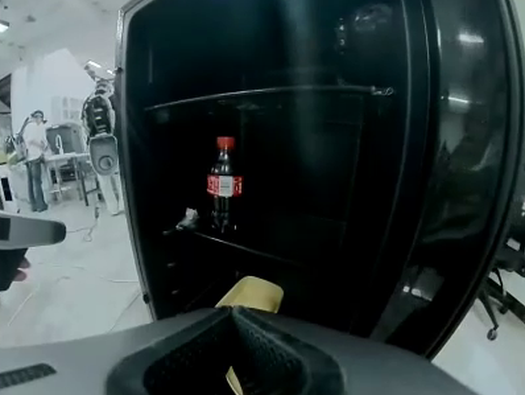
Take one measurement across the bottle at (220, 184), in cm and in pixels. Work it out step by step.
True size: about 5.3 cm
Endpoints: (207, 184), (242, 184)
Size in pixels = 242 - 207 = 35 px
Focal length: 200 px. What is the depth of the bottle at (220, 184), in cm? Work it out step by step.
Distance from the camera = focal length * true size / size in pixels = 200 * 5.3 / 35 = 30.3 cm
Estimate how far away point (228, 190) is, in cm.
30.0
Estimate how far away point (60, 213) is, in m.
2.170
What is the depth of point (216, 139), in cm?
30.8
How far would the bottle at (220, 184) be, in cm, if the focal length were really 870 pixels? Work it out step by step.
Distance from the camera = focal length * true size / size in pixels = 870 * 5.3 / 35 = 131.7 cm
